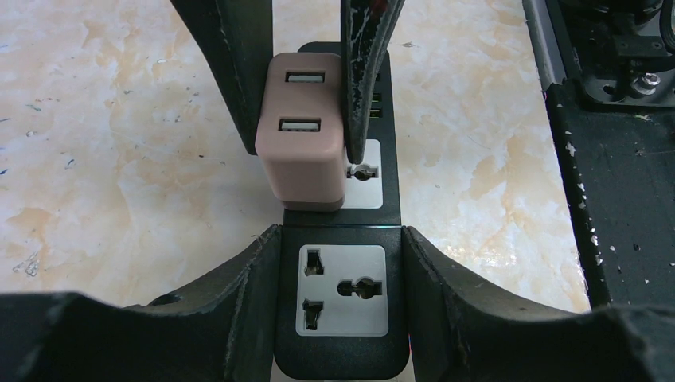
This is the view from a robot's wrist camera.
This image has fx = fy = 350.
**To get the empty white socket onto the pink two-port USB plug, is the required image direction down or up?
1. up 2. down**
1

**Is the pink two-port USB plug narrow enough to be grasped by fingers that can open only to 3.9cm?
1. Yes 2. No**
1

